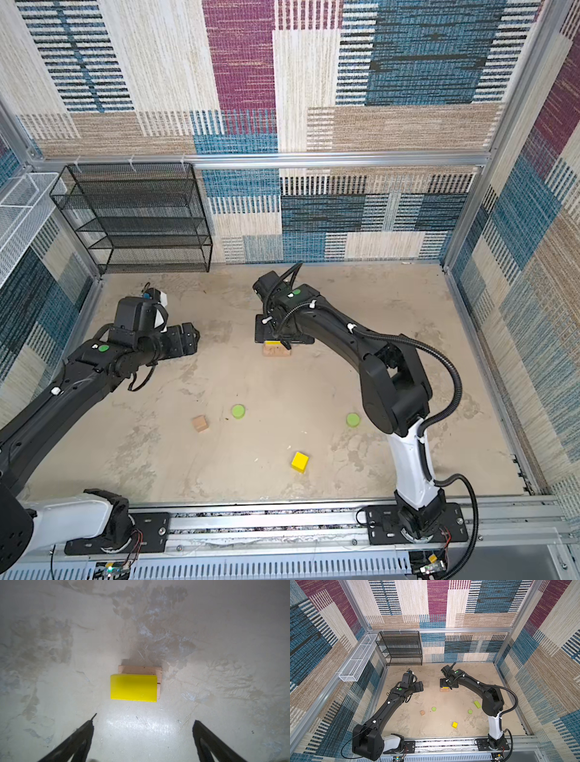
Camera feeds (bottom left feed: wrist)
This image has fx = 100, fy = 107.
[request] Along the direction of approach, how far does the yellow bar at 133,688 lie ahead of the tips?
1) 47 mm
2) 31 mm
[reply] 1
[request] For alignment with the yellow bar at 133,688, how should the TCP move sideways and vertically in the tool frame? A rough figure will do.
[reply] 11 mm left / 9 mm up
